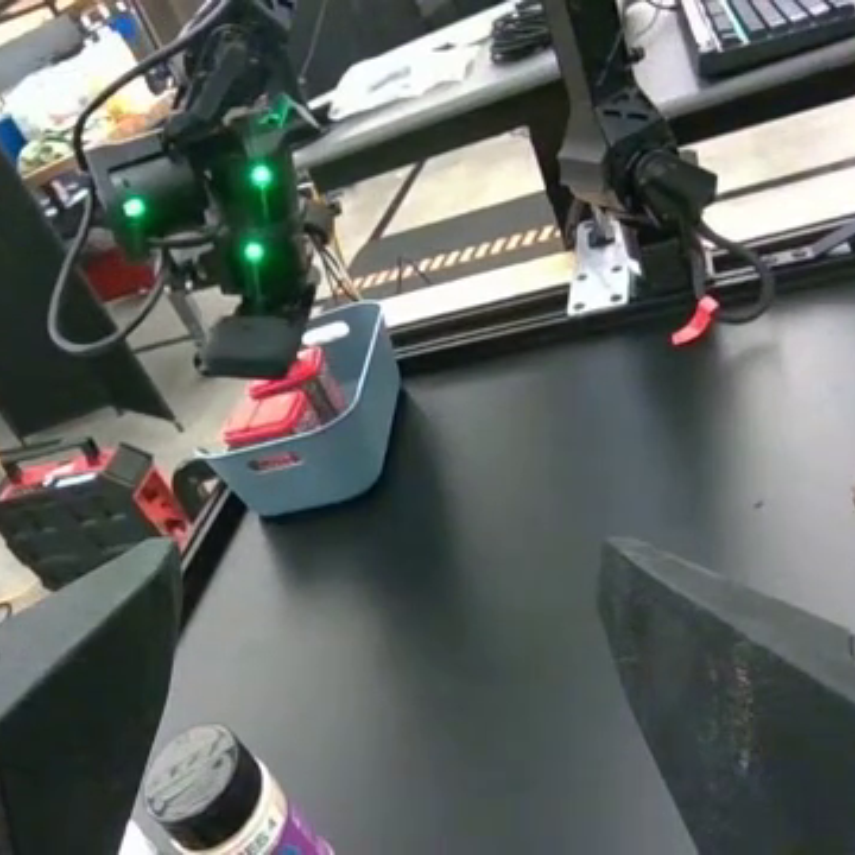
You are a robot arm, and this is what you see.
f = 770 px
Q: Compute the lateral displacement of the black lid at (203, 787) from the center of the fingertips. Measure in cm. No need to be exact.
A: left 6
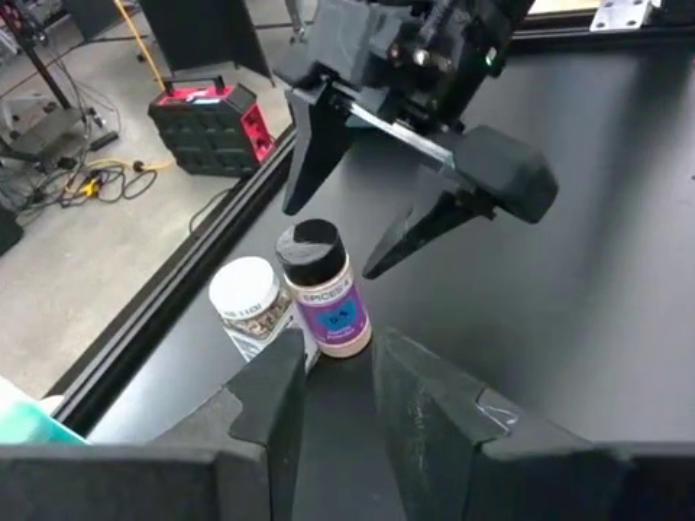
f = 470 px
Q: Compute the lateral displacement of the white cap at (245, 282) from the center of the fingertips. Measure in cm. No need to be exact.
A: left 4
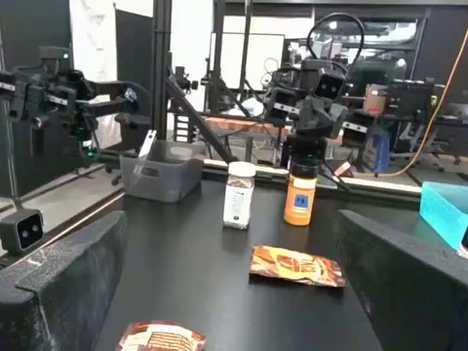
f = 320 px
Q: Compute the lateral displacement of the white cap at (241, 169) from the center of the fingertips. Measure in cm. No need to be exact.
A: right 4
